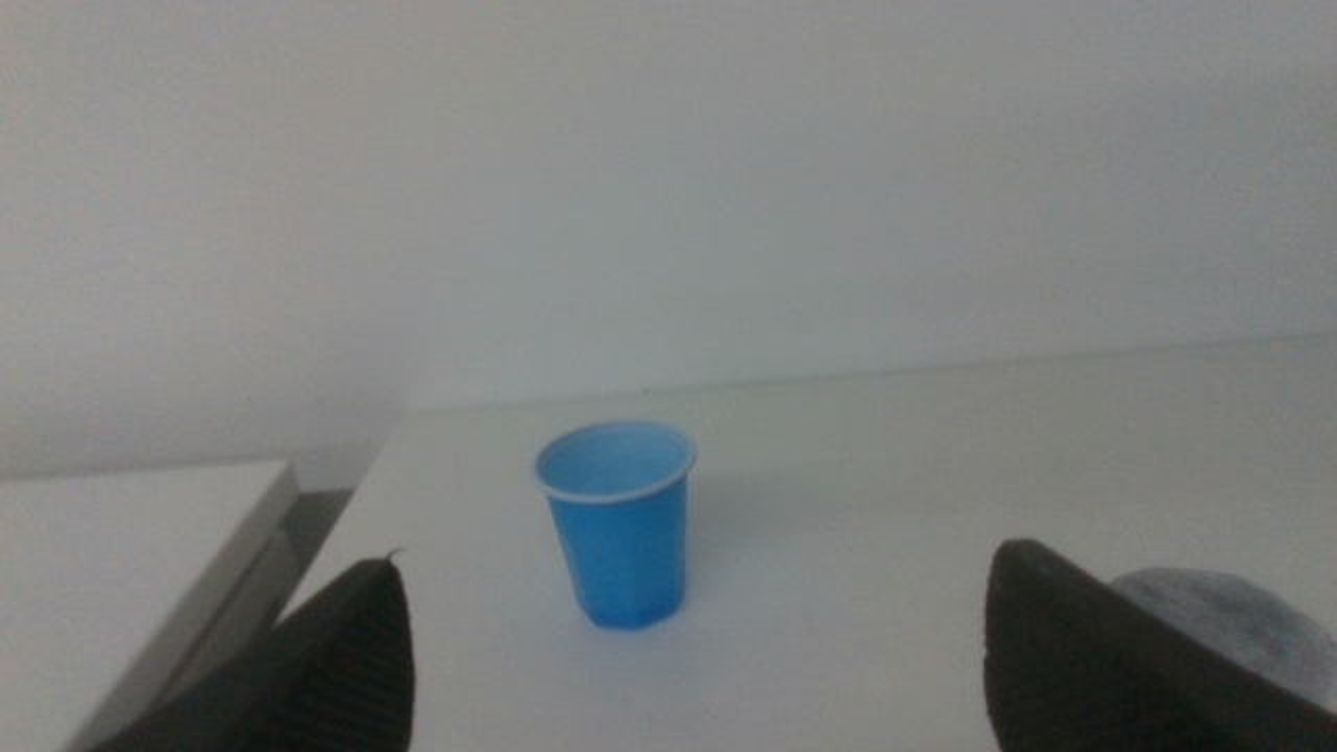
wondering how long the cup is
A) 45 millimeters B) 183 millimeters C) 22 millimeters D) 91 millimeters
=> D
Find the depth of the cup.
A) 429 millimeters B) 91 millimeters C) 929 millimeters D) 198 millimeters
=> A
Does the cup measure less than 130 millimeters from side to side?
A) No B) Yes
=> B
